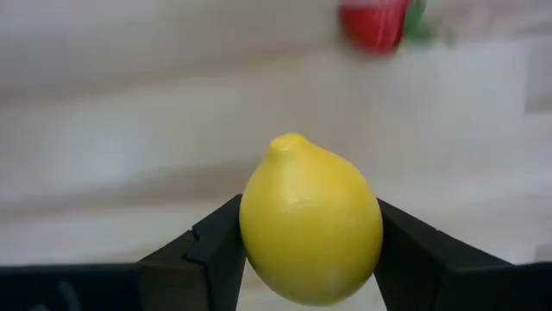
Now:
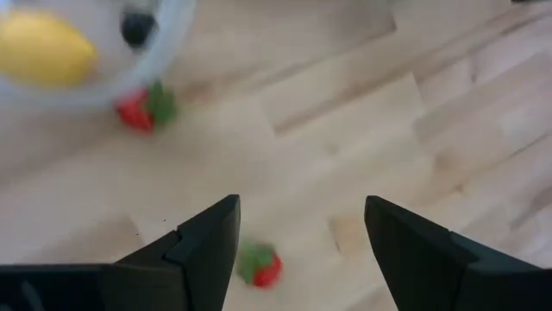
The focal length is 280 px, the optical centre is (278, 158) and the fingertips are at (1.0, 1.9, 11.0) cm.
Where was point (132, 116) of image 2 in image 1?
[380, 23]
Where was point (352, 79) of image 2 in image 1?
out of view
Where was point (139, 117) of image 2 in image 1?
[387, 27]
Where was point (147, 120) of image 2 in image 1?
[392, 36]
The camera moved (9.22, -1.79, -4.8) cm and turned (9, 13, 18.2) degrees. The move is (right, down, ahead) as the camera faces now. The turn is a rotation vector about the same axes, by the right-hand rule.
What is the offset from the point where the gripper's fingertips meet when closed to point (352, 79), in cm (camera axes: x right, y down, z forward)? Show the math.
Match in image 1: out of view, so can't triangulate
Depth ≈ 28.3 cm
Right of the camera = (x − centre x) × depth ÷ focal length = (352 − 278) × 28.3 ÷ 280 = 7.5 cm
Down from the camera = (y − centre y) × depth ÷ focal length = (79 − 158) × 28.3 ÷ 280 = -8.0 cm
Offset = (right, down, depth) − fingertips = (7.5, -8.0, 28.3) − (1.0, 1.9, 11.0) = (6.5, -9.9, 17.3) cm
Between the fingers? no
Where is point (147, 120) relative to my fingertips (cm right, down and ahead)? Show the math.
Match in image 1: (392, 36)
Lens distortion: small
With the camera's turn undone = (392, 36) rotated by (-9, -13, -18.2) degrees = (288, 73)
Shift in x = 288 − 147 = 141 px
Pixels from centre = 288 − 278 = 10 px
Depth = (focal length × move right − pixels from centre × move ahead) ÷ shift = (280 × 9.22 − 10 × (-4.8)) ÷ 141 = (2581.6 − (-48)) ÷ 141 = 2629.6 ÷ 141 = 18.6 cm
Right of the camera = (x − centre x) × depth ÷ focal length = (147 − 278) × 18.6 ÷ 280 = -8.7 cm
Down from the camera = (y − centre y) × depth ÷ focal length = (120 − 158) × 18.6 ÷ 280 = -2.5 cm
Offset = (right, down, depth) − fingertips = (-8.7, -2.5, 18.6) − (1.0, 1.9, 11.0) = (-9.7, -4.4, 7.6) cm
Between the fingers? no
